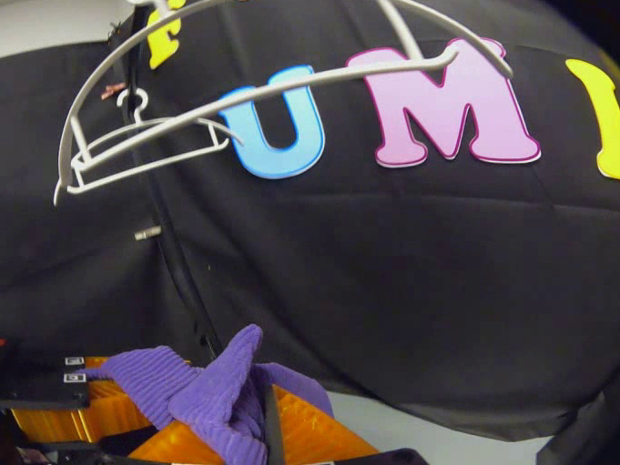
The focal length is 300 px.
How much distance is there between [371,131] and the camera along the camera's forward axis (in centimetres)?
55.7

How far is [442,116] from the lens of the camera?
0.466 metres

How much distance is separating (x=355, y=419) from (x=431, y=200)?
0.915 m

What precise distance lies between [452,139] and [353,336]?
673 millimetres

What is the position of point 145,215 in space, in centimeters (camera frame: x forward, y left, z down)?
(99.8, 62.9, -8.7)

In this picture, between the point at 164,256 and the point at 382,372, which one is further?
the point at 164,256

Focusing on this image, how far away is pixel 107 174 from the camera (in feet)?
2.857

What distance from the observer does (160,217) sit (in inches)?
38.26

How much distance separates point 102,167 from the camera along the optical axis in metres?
0.854

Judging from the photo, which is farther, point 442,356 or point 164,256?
point 164,256

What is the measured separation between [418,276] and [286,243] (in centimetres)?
37.6

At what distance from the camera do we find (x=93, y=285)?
2.826 ft

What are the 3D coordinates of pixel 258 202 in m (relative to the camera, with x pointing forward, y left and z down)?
(0.810, 0.144, -0.097)

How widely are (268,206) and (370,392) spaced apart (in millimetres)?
854

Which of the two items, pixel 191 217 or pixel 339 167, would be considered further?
pixel 191 217

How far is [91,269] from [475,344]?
1.292 metres

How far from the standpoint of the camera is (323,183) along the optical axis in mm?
676

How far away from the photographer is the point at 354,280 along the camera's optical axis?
755 mm

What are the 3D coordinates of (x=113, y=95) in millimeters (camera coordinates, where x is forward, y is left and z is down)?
(857, 741, -664)

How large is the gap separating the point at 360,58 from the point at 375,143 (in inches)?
8.21

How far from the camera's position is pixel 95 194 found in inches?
33.98
